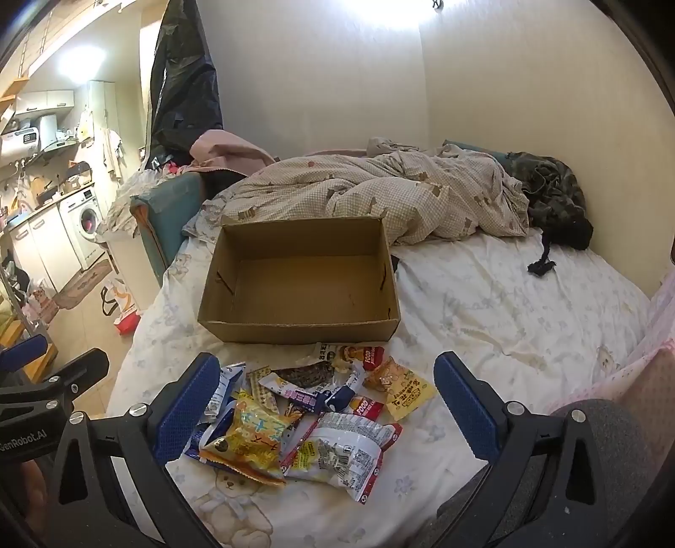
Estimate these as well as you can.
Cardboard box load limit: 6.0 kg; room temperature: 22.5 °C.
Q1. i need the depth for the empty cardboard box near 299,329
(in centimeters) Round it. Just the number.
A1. 34

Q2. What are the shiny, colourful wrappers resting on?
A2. They are resting on a bed covered with a pale patterned sheet.

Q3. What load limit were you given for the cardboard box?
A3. 6.0 kg

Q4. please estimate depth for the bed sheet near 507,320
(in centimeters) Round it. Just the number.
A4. 37

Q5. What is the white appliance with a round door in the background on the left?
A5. A washing machine.

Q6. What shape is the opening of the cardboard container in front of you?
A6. Its opening is roughly rectangular.

